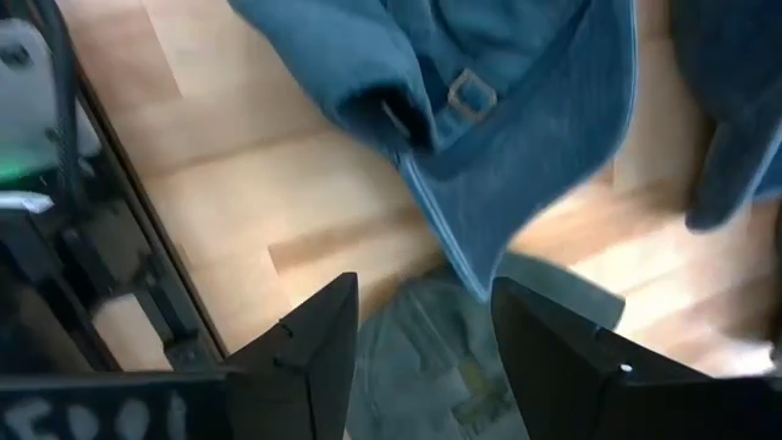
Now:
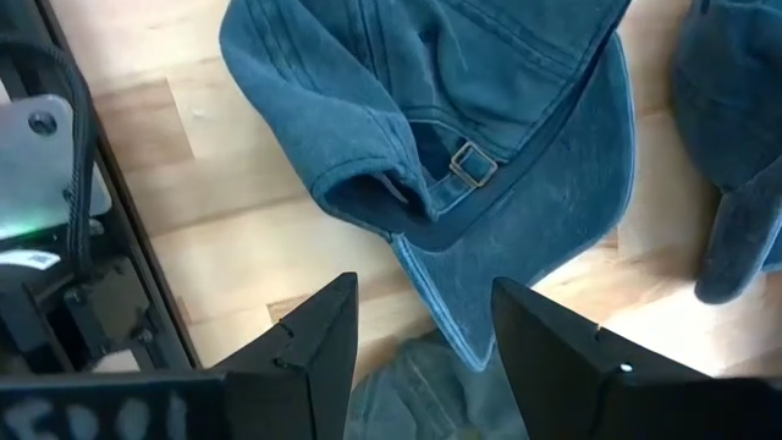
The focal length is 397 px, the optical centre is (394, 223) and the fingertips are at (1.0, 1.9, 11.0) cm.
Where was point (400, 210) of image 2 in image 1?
[404, 139]
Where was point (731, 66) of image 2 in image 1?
out of view
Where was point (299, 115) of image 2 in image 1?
[304, 27]
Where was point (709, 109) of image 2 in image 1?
[712, 31]
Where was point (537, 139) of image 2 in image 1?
[537, 68]
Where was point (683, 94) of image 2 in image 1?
[686, 16]
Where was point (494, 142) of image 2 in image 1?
[493, 71]
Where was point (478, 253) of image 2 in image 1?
[480, 186]
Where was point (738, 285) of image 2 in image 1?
[726, 215]
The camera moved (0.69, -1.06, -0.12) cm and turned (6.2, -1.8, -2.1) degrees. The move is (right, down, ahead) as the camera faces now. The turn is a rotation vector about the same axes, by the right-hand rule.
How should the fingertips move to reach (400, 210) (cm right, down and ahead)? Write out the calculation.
Match in image 1: (404, 139)
Lens distortion: small
Without the rotation = (404, 139) rotated by (-6.2, 1.8, 2.1) degrees = (418, 184)
Disparity in y = 184 - 210 = -26 px
Pixels from centre = 184 - 223 = -39 px
Depth = (focal length * move down - pixels from centre * move ahead) / disparity = (397 * (-1.06) - (-39) * (-0.12)) / (-26) = (-420.82 - 4.68) / (-26) = -425.5 / (-26) = 16.4 cm
Right of the camera = (x - centre x) * depth / focal length = (400 - 394) * 16.4 / 397 = 0.2 cm
Down from the camera = (y - centre y) * depth / focal length = (210 - 223) * 16.4 / 397 = -0.5 cm
Offset = (right, down, depth) - fingertips = (0.2, -0.5, 16.4) - (1.0, 1.9, 11.0) = (-0.8, -2.4, 5.4) cm
Between the fingers? no
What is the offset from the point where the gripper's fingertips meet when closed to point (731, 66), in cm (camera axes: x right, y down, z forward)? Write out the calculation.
Match in image 1: out of view, so can't triangulate
Depth: about 20.8 cm
Right of the camera: about 17.9 cm
Down from the camera: about -8.3 cm
Offset = (right, down, depth) - fingertips = (17.9, -8.3, 20.8) - (1.0, 1.9, 11.0) = (16.9, -10.2, 9.8) cm
Between the fingers? no
